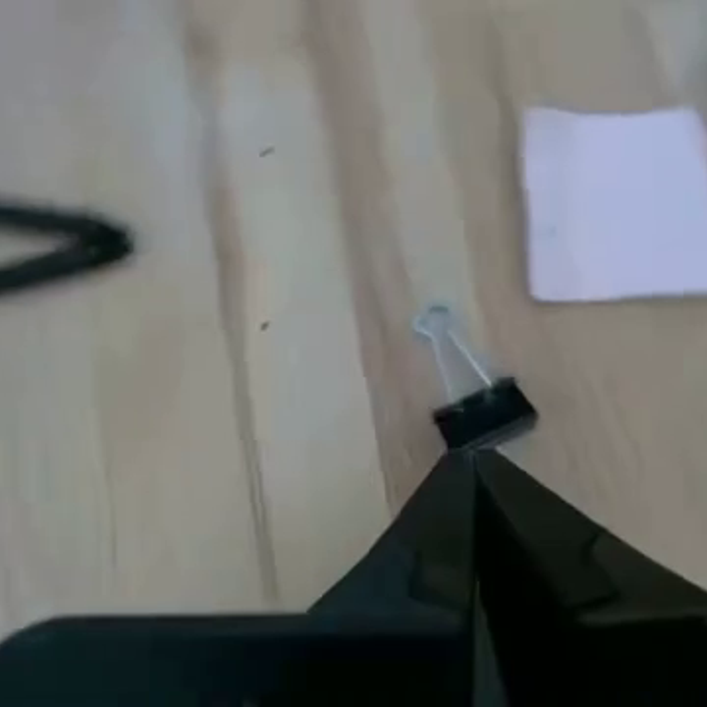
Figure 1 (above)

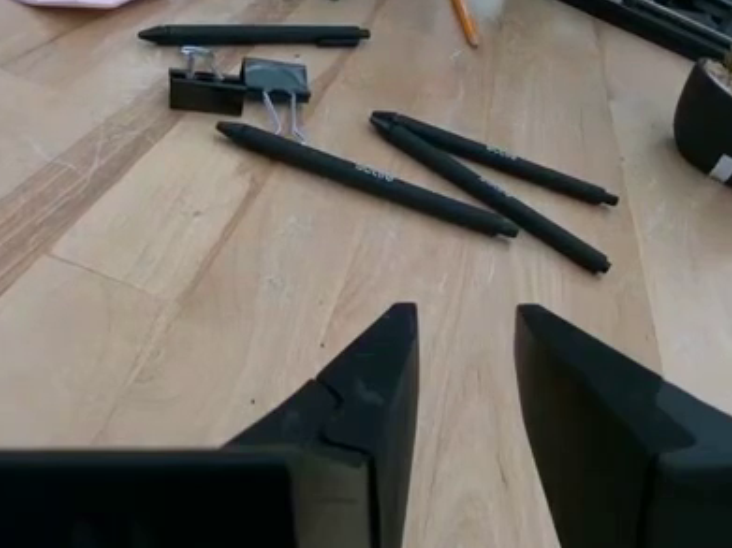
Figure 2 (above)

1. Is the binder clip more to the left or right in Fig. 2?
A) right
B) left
B) left
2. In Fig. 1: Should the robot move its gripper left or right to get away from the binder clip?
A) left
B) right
A) left
